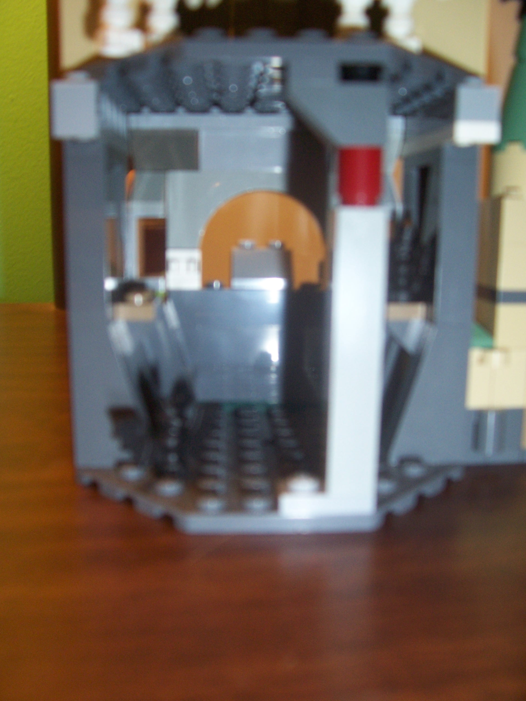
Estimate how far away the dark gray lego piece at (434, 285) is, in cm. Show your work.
Edges: (436, 149), (428, 463)
Physical size ≈ 6.5 cm
Apparent size = √((436 - 428)² + (463 - 149)²) = 314 px
Focal length ≈ 690 px
Depth = focal length × physical size / apparent size = 690 × 6.5 / 314 = 14.3 cm
